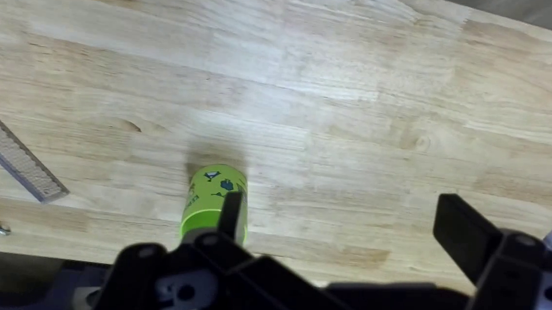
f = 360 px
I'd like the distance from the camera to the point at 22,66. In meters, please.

I'd say 0.418 m.

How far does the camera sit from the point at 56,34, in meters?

Estimated at 0.402 m.

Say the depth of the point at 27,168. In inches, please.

The depth is 19.3 in.

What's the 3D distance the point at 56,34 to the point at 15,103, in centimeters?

Close to 11.1 cm.

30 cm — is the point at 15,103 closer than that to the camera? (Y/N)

N

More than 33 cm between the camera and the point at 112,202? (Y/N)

Y

